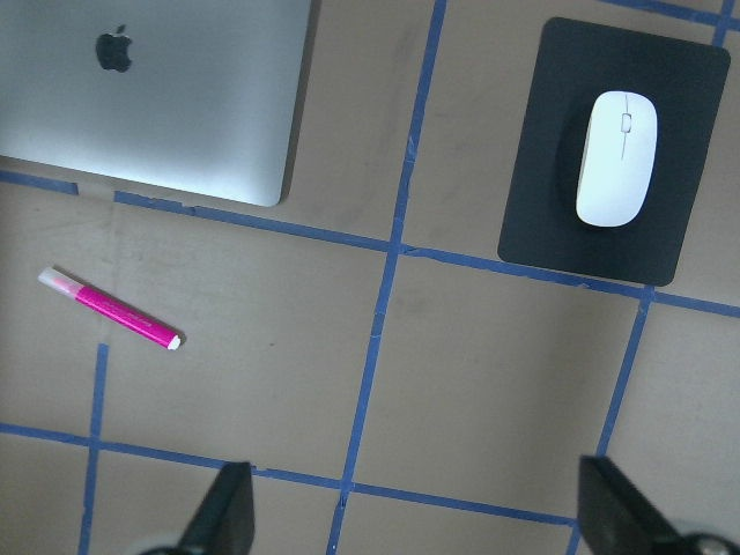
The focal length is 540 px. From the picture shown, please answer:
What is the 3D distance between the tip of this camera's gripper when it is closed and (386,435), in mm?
370

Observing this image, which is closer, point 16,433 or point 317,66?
point 317,66

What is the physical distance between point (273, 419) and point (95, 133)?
298mm

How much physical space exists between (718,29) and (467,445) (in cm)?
43.0

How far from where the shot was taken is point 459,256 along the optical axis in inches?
19.13

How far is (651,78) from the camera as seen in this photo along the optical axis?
45.9 cm

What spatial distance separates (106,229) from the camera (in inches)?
18.82

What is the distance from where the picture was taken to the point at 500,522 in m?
0.54

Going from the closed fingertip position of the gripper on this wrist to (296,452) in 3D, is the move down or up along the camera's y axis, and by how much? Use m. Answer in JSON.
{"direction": "down", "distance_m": 0.112}

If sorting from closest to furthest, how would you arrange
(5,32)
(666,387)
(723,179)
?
(5,32)
(723,179)
(666,387)

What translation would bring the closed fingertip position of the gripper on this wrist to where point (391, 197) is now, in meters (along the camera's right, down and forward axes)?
(0.005, -0.129, 0.315)

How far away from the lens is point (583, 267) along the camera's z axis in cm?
48.9

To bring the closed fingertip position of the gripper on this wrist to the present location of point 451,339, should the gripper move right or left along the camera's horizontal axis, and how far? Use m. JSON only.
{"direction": "right", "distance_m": 0.062}

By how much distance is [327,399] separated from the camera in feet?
1.68

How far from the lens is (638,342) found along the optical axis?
1.651 ft

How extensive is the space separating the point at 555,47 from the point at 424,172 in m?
0.15

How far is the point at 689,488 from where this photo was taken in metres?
0.53

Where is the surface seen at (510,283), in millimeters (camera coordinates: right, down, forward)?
(126, 6, 491)

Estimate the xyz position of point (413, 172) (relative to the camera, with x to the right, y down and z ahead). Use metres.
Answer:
(0.036, -0.092, 0.471)

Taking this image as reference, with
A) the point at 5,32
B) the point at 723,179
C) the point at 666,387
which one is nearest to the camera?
the point at 5,32

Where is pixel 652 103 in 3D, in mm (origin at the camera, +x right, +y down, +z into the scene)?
(242, -150, 463)

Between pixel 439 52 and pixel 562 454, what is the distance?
391 millimetres

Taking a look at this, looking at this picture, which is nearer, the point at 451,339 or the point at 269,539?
the point at 451,339

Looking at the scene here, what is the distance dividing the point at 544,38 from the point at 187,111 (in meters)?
0.30

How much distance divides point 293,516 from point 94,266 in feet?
1.00

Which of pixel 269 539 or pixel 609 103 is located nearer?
pixel 609 103

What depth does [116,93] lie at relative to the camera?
1.466 ft
